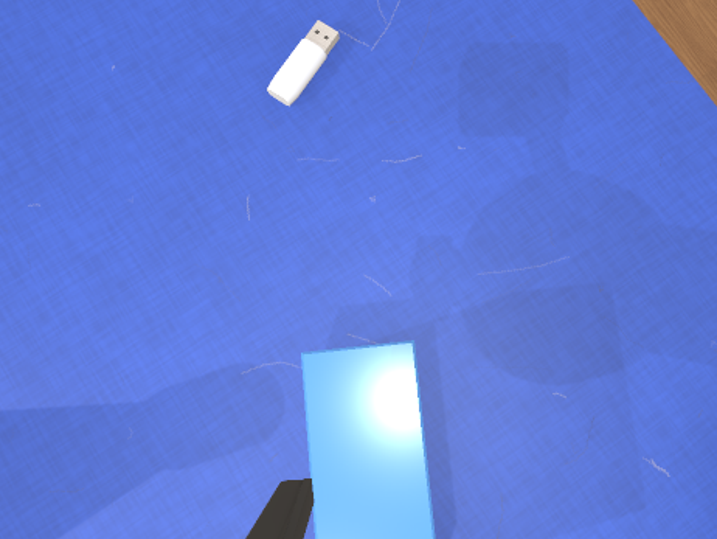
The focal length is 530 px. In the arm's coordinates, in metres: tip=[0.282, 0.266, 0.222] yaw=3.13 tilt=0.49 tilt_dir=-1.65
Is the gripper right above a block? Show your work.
Block: at (370, 490)
Going straight down, the gripper lands at: (457, 425)
Offset right in the picture ≈ -0.036 m
Offset up in the picture ≈ -0.017 m
Picture right, in the arm's axes = (cos(yaw), sin(yaw)) = (cos(3.13), sin(3.13)) = (-1.000, 0.012)
Picture up, in the arm's axes = (-sin(yaw), cos(yaw)) = (-0.012, -1.000)
Move = offset right × picture right + offset up × picture up = -0.036 × (-1.000, 0.012) + (-0.017) × (-0.012, -1.000) = (0.036, 0.017) m
New position = tip + move = (0.282, 0.266) + (0.036, 0.017) = (0.318, 0.283) m
Distance to move = √(0.036² + 0.017²) = 0.040 m
Lined up (within 0.02 m)? 0.040 ≥ 0.02, so no
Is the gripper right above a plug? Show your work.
Plug: at (303, 62)
Going straight down, the gripper lands at: (457, 425)
Offset right in the picture ≈ -0.070 m
Offset up in the picture ≈ 0.168 m
Picture right, in the arm's axes = (cos(yaw), sin(yaw)) = (cos(3.13), sin(3.13)) = (-1.000, 0.012)
Picture up, in the arm's axes = (-sin(yaw), cos(yaw)) = (-0.012, -1.000)
Move = offset right × picture right + offset up × picture up = -0.070 × (-1.000, 0.012) + 0.168 × (-0.012, -1.000) = (0.068, -0.169) m
New position = tip + move = (0.282, 0.266) + (0.068, -0.169) = (0.350, 0.097) m
Distance to move = √(0.068² + (-0.169)²) = 0.182 m
Lined up (within 0.02 m)? 0.182 ≥ 0.02, so no
